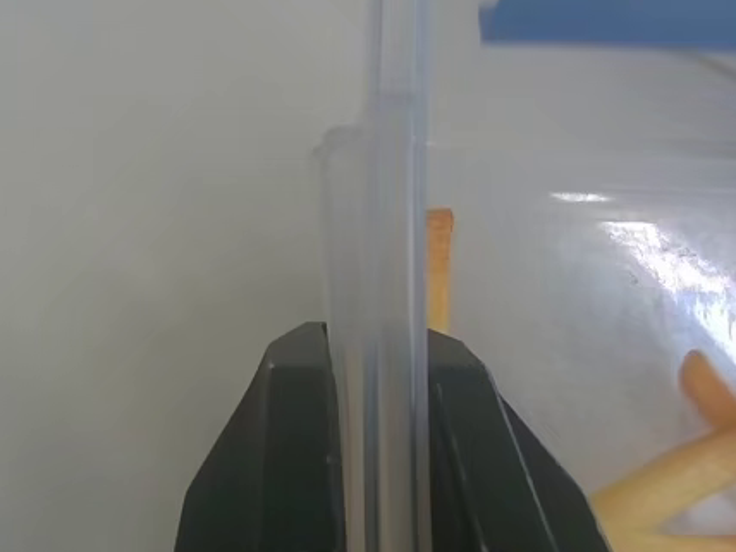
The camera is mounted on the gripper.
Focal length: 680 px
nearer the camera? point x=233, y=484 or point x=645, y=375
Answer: point x=233, y=484
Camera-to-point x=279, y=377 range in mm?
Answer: 75
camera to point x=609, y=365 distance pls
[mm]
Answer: 141
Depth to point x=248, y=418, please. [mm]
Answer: 71
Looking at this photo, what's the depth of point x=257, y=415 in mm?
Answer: 71
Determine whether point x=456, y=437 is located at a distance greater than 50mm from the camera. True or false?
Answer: true
